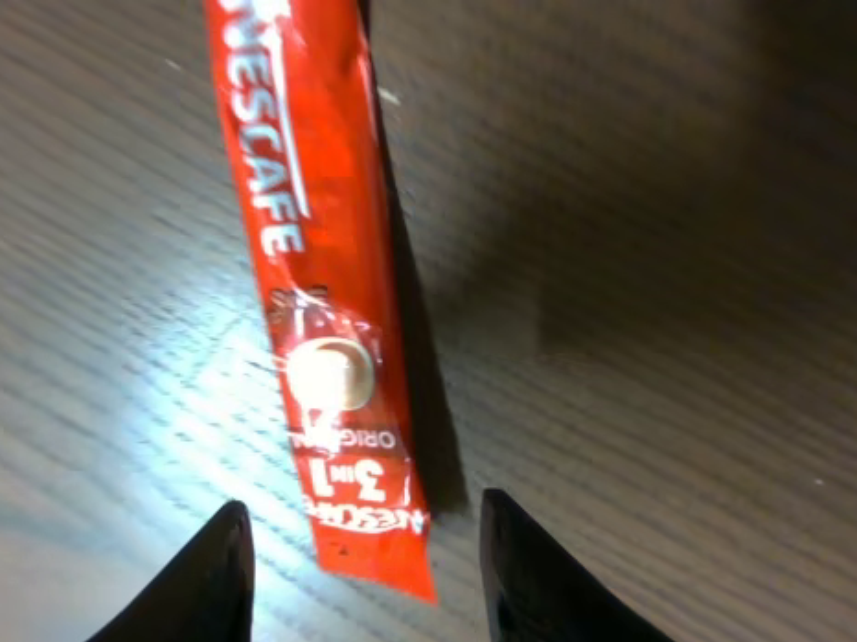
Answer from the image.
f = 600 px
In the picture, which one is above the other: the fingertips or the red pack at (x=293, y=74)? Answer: the red pack at (x=293, y=74)
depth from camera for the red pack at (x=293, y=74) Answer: 0.107 m
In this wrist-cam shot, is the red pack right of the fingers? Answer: no
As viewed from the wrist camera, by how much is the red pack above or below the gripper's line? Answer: up: 0.068 m
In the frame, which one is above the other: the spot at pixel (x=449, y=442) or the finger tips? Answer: the spot at pixel (x=449, y=442)
